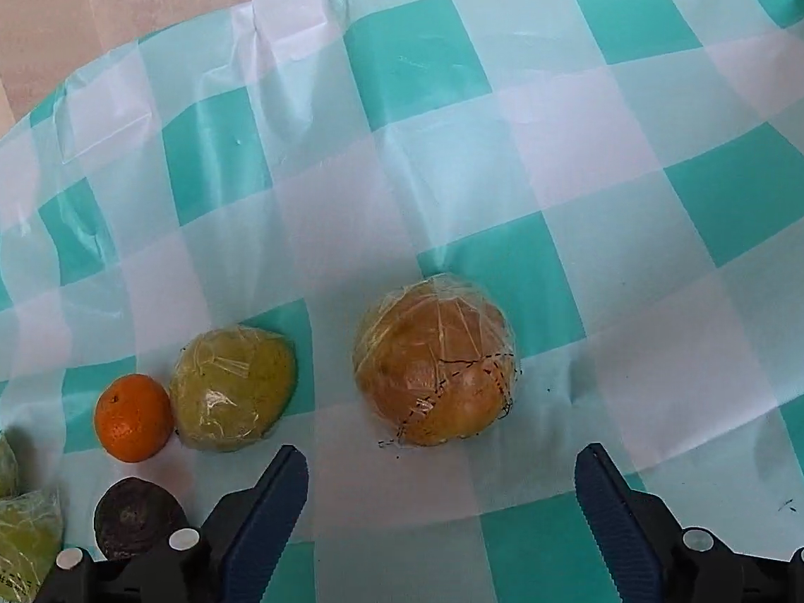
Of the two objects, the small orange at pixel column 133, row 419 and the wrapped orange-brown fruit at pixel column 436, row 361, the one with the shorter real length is the small orange.
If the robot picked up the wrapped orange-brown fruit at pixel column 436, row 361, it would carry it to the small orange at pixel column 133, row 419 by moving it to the left in the frame.
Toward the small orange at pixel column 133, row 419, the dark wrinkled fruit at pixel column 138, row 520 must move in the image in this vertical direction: up.
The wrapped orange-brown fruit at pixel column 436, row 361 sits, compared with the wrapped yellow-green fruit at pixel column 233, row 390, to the right in the photo.
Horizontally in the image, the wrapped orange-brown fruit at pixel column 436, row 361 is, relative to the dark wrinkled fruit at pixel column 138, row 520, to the right.
